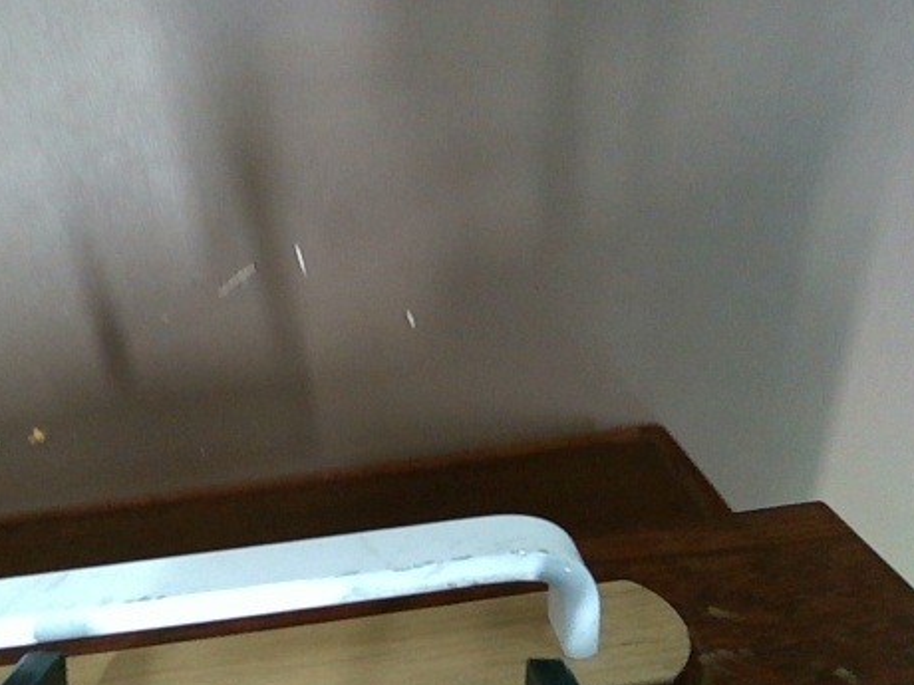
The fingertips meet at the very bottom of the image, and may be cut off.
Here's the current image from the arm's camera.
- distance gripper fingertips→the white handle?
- Approximately 38 millimeters.
